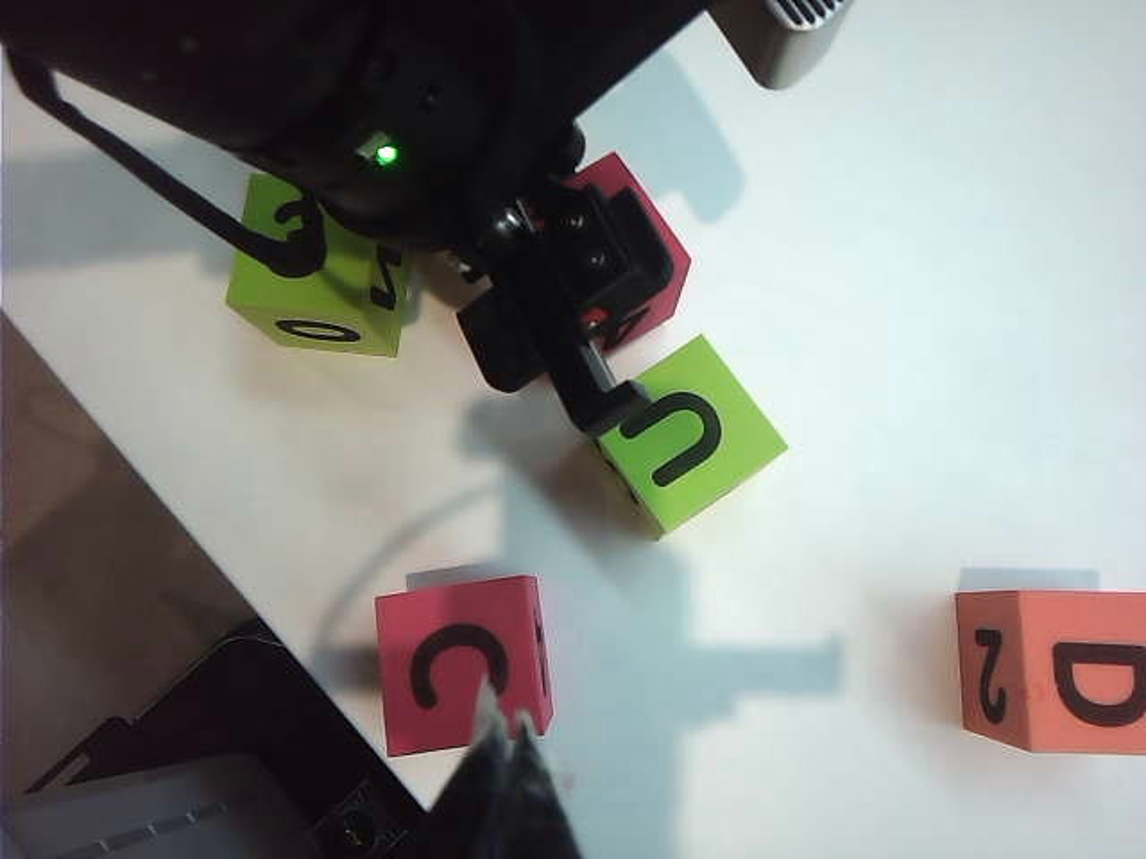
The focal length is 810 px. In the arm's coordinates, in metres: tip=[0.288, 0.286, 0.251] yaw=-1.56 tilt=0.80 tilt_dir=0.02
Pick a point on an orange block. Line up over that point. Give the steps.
Orange block: pixel (1051, 661)
Going straight down, the gripper lands at: (573, 668)
Error right in the image ≈ 0.155 m
Error up in the image ≈ 0.007 m
Image right, in the arm's axes = (cos(yaw), sin(yaw)) = (cos(-1.56), sin(-1.56)) = (0.011, -1.000)
Image up, in the arm's axes = (-sin(yaw), cos(yaw)) = (1.000, 0.011)
Move = error right × image right + error up × image up = 0.155 × (0.011, -1.000) + 0.007 × (1.000, 0.011) = (0.009, -0.155) m
New position = tip + move = (0.288, 0.286) + (0.009, -0.155) = (0.297, 0.131) m
Distance to move = √(0.009² + (-0.155)²) = 0.155 m
Lined up before moving (within 0.02 m)? 0.155 ≥ 0.02, so no
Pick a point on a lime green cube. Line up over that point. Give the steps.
Lime green cube: pixel (702, 437)
Going straight down, the gripper lands at: (573, 668)
Error right in the image ≈ 0.045 m
Error up in the image ≈ 0.079 m
Image right, in the arm's axes = (cos(yaw), sin(yaw)) = (cos(-1.56), sin(-1.56)) = (0.011, -1.000)
Image up, in the arm's axes = (-sin(yaw), cos(yaw)) = (1.000, 0.011)
Move = error right × image right + error up × image up = 0.045 × (0.011, -1.000) + 0.079 × (1.000, 0.011) = (0.079, -0.044) m
New position = tip + move = (0.288, 0.286) + (0.079, -0.044) = (0.367, 0.242) m
Distance to move = √(0.079² + (-0.044)²) = 0.090 m
Lined up before moving (within 0.02 m)? 0.090 ≥ 0.02, so no
